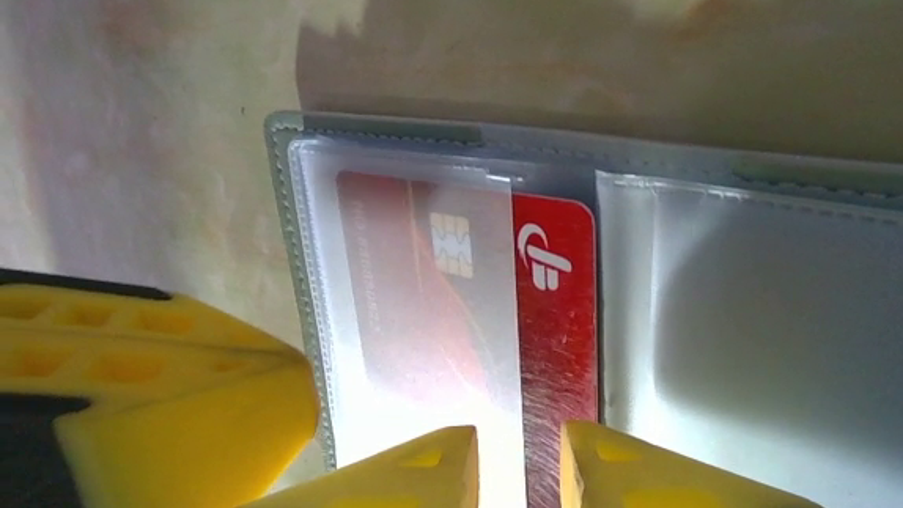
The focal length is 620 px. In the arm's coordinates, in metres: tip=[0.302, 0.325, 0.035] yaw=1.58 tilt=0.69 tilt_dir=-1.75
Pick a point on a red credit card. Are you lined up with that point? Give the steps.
Red credit card: at (559, 307)
Spot straight below the gripper: (574, 404)
Offset right in the picture ~ -0.003 m
Offset up in the picture ~ 0.018 m
Picture right, in the arm's axes = (cos(yaw), sin(yaw)) = (cos(1.58), sin(1.58)) = (-0.009, 1.000)
Picture up, in the arm's axes = (-sin(yaw), cos(yaw)) = (-1.000, -0.009)
Move = offset right * picture right + offset up * picture up = -0.003 * (-0.009, 1.000) + 0.018 * (-1.000, -0.009) = (-0.018, -0.003) m
New position = tip + move = (0.302, 0.325) + (-0.018, -0.003) = (0.284, 0.322) m
Distance to move = sqrt((-0.018)**2 + (-0.003)**2) = 0.018 m
Lined up (within 0.02 m)? 0.018 < 0.02, so yes
